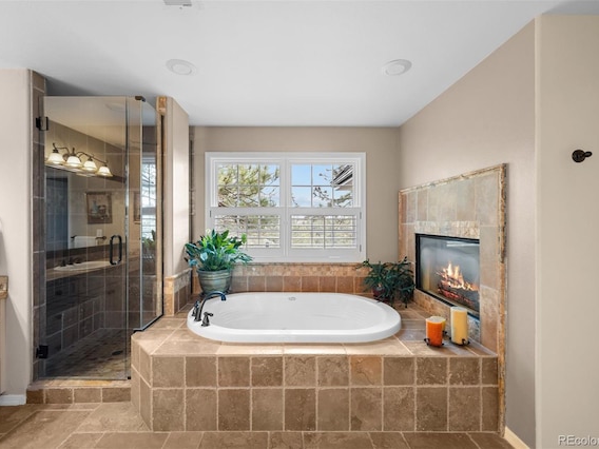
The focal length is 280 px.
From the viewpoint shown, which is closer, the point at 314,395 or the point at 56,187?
the point at 314,395

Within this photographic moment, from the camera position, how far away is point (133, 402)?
6.02 ft

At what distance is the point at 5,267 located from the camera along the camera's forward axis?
6.01 feet

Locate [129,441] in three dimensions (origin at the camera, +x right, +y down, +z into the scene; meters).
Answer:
(-0.96, 1.21, 1.55)

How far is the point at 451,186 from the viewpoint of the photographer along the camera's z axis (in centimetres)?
211

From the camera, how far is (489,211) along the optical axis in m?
1.73

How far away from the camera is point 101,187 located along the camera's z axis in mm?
2495

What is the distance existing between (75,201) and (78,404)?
5.22ft

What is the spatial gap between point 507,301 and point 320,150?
6.72ft

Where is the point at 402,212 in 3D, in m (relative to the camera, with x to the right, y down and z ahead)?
(1.04, -0.12, 2.94)

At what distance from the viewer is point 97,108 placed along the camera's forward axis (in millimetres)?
2177

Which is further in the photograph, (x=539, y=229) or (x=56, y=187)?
(x=56, y=187)

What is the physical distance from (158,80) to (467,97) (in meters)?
2.13

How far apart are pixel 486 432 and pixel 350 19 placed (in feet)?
7.67

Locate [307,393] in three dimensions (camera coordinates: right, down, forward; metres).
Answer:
(0.04, 0.97, 1.62)

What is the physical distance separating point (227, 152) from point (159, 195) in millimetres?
892

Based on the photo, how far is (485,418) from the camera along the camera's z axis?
1.66m

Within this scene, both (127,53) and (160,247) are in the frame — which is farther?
(160,247)

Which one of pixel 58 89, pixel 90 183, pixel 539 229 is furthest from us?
pixel 90 183

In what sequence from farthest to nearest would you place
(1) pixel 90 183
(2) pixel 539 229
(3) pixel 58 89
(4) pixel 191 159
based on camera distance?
(4) pixel 191 159
(1) pixel 90 183
(3) pixel 58 89
(2) pixel 539 229

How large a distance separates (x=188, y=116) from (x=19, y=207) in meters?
1.46

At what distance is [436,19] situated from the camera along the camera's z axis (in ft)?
4.60

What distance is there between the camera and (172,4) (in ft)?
4.13
